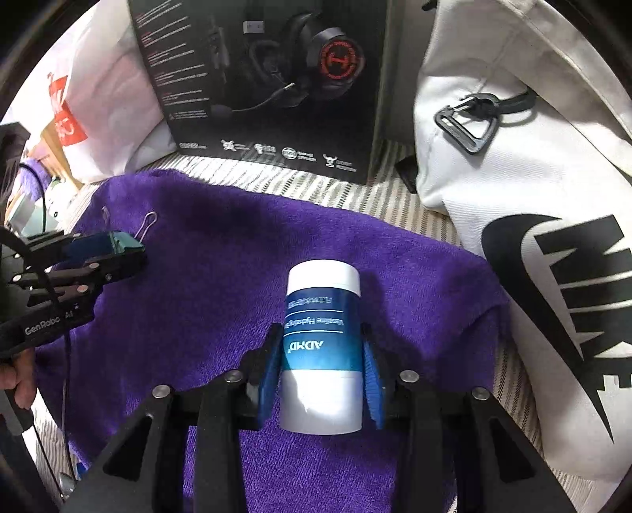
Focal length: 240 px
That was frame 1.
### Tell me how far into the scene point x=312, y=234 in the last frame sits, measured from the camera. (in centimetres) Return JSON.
{"answer_cm": 12.8}

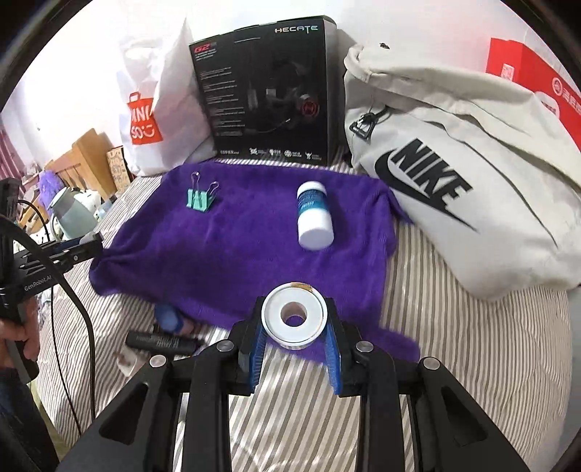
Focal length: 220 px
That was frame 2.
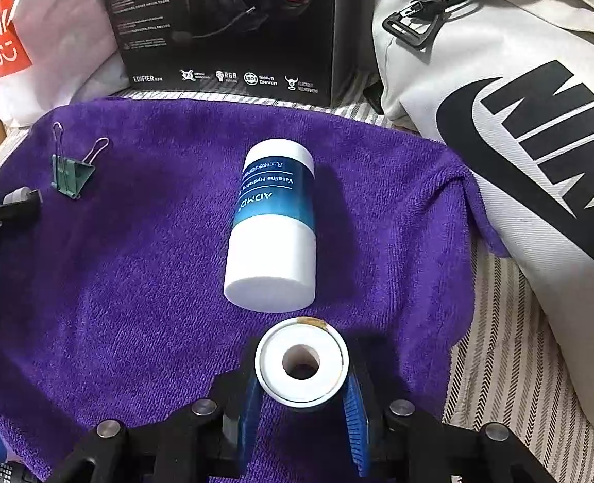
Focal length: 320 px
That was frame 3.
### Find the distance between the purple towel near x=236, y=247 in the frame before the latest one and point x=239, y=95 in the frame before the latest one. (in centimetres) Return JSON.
{"answer_cm": 23.1}

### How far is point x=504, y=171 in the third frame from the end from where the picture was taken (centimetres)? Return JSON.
{"answer_cm": 8.3}

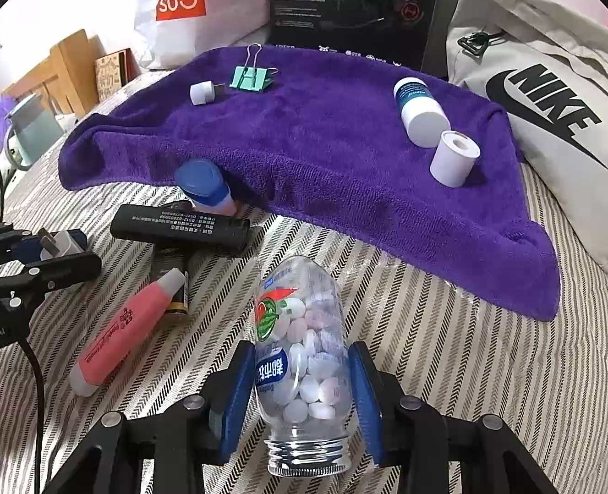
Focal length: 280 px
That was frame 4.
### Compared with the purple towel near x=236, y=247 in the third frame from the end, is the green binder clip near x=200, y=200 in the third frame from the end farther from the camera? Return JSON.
{"answer": true}

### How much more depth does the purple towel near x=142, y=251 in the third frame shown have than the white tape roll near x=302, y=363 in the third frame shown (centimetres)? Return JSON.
{"answer_cm": 5.0}

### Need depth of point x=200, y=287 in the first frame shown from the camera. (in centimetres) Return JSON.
{"answer_cm": 14.0}

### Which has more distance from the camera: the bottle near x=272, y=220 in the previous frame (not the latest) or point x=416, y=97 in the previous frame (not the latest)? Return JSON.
{"answer": "point x=416, y=97 in the previous frame (not the latest)"}

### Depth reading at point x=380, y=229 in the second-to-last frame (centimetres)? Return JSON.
{"answer_cm": 14.8}

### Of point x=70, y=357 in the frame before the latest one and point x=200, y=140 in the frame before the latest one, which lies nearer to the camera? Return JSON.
{"answer": "point x=70, y=357 in the frame before the latest one"}

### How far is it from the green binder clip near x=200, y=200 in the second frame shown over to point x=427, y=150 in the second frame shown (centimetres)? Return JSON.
{"answer_cm": 28.8}

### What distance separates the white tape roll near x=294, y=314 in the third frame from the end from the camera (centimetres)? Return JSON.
{"answer_cm": 10.8}

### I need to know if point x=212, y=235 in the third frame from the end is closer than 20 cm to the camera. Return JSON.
{"answer": false}

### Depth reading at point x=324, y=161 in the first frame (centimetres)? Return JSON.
{"answer_cm": 17.5}

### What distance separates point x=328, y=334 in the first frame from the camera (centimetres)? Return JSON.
{"answer_cm": 9.0}

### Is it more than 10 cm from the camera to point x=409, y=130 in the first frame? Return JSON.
{"answer": true}

